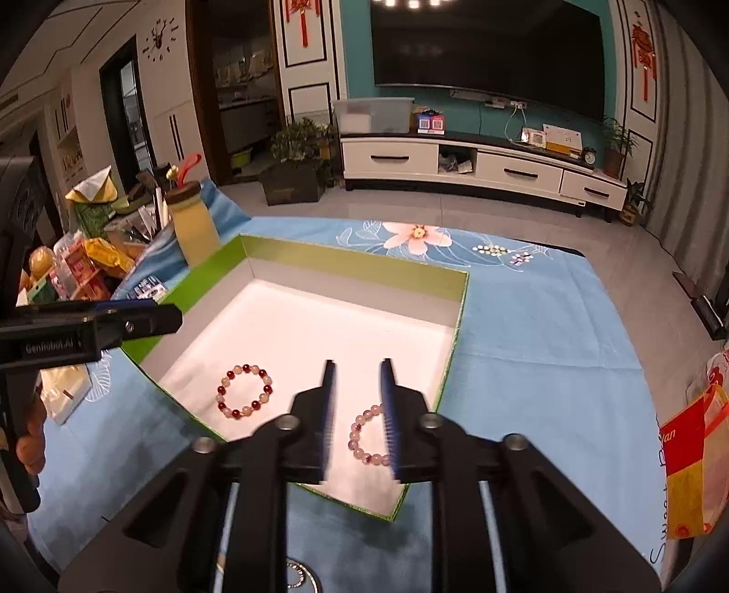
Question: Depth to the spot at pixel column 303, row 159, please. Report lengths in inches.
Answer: 69.6 in.

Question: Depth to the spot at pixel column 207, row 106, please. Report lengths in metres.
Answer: 1.835 m.

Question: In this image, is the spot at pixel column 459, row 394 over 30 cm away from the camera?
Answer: No.

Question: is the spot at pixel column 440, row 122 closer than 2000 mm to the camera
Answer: Yes.

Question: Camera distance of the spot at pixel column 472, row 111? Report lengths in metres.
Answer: 1.494 m.

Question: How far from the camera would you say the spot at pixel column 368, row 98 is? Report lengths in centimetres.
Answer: 136.2 cm.

